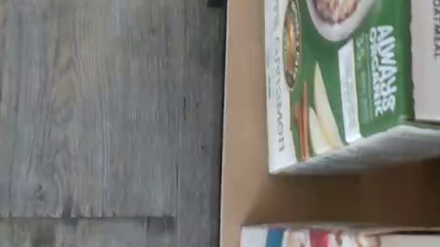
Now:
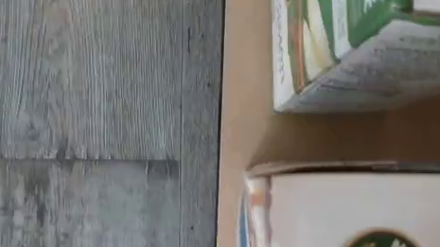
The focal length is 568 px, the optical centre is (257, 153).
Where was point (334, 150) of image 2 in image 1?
[320, 207]
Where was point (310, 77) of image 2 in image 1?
[317, 151]
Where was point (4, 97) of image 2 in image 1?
[14, 160]
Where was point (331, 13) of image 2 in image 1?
[341, 109]
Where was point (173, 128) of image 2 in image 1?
[170, 187]
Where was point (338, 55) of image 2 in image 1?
[348, 140]
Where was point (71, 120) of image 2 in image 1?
[76, 181]
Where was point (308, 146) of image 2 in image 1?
[297, 203]
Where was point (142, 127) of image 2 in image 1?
[141, 186]
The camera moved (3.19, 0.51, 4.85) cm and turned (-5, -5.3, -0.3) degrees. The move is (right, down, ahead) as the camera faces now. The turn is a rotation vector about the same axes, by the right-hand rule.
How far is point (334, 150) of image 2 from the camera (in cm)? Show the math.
In image 1: (320, 207)
Lens distortion: small
With the camera's turn undone = (320, 207) rotated by (5, 5.3, 0.3) degrees = (373, 158)
Disparity in x = 373 - 334 = 39 px
Pixels from centre = 373 - 257 = 116 px
Depth = (focal length · move right - pixels from centre · move ahead) / disparity = (568 · 3.19 - 116 · 4.85) / 39 = (1811.92 - 562.6) / 39 = 1249.32 / 39 = 32.0 cm
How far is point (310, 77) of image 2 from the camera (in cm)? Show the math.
In image 1: (317, 151)
Lens distortion: small
With the camera's turn undone = (317, 151) rotated by (5, 5.3, 0.3) degrees = (371, 101)
Disparity in x = 371 - 310 = 61 px
Pixels from centre = 371 - 257 = 114 px
Depth = (focal length · move right - pixels from centre · move ahead) / disparity = (568 · 3.19 - 114 · 4.85) / 61 = (1811.92 - 552.9) / 61 = 1259.02 / 61 = 20.6 cm
